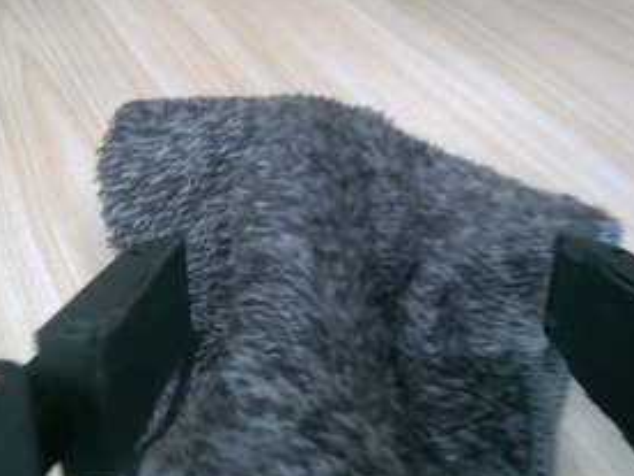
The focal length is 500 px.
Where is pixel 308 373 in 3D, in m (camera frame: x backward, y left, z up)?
(-0.089, 0.001, -0.024)

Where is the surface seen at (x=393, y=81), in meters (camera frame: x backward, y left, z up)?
(-0.187, -0.029, 0.059)

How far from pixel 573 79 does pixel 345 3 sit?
9.8 centimetres

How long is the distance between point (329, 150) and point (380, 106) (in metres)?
0.066

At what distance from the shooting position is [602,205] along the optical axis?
15.1cm

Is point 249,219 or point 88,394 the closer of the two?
point 88,394

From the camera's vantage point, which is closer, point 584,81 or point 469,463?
point 469,463

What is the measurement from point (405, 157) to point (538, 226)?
4.1 cm

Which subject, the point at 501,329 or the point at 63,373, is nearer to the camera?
the point at 63,373

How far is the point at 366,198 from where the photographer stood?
12.2 centimetres

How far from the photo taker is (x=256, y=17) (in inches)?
8.46

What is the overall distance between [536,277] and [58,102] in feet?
0.613

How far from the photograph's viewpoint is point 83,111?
19.4cm

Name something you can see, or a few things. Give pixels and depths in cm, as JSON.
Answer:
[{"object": "grey cloth", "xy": [357, 300], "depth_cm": 10.1}]

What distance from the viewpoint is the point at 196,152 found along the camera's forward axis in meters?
0.136

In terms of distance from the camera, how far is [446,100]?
0.180 metres

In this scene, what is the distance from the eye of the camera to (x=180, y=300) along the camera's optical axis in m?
0.088

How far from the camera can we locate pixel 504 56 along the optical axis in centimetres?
18.8
